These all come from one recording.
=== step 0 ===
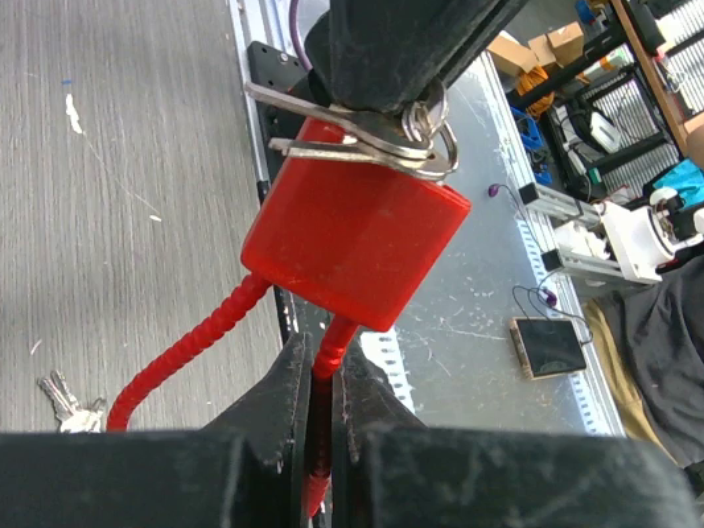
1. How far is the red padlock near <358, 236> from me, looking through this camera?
The z-distance from the camera to the red padlock near <358, 236> is 9.2 cm.
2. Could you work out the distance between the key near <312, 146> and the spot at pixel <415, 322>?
The actual distance between the key near <312, 146> and the spot at pixel <415, 322> is close to 45.5 cm.
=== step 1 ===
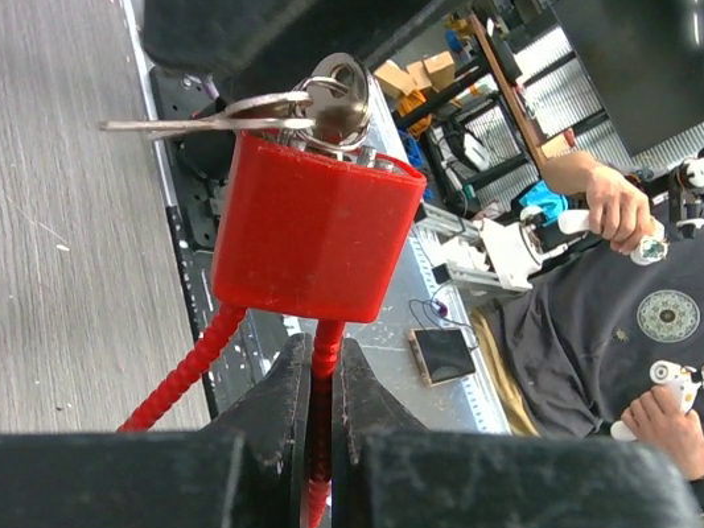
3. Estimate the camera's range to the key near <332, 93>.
Relative to the camera, the key near <332, 93> sits at a depth of 8.8 cm.
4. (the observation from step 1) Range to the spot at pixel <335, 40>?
The range from the camera to the spot at pixel <335, 40> is 10.9 cm.
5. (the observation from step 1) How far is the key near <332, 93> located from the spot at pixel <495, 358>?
In the real scene, the key near <332, 93> and the spot at pixel <495, 358> are separated by 107.5 cm, point to point.
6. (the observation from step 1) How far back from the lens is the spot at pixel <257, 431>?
The camera's distance to the spot at pixel <257, 431> comes out to 7.7 cm.
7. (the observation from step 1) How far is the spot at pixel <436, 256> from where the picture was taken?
The distance between the lens and the spot at pixel <436, 256> is 90.7 cm.
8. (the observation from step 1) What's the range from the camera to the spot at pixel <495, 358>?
The camera sees the spot at pixel <495, 358> at a depth of 109.3 cm.
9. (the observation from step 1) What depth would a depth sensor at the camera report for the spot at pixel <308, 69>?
The camera sees the spot at pixel <308, 69> at a depth of 11.0 cm.
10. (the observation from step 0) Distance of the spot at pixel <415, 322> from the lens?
The z-distance from the camera to the spot at pixel <415, 322> is 52.9 cm.
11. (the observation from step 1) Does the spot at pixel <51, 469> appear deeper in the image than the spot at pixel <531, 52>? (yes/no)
no
